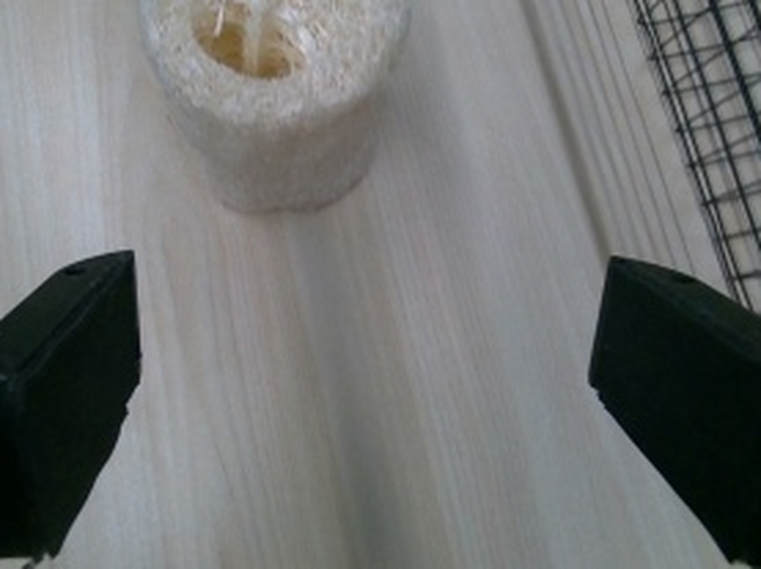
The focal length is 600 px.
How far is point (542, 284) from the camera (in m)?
0.193
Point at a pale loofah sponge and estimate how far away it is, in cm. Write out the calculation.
Position in the image: (273, 4)
Edges: (152, 60), (394, 60)
Span in the image = 394 − 152 = 242 px
Actual span ≈ 5.0 cm
Depth = focal length × actual span ÷ span in the image = 600 × 5.0 ÷ 242 = 12.4 cm
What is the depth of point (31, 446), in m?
0.065
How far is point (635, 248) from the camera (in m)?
0.195
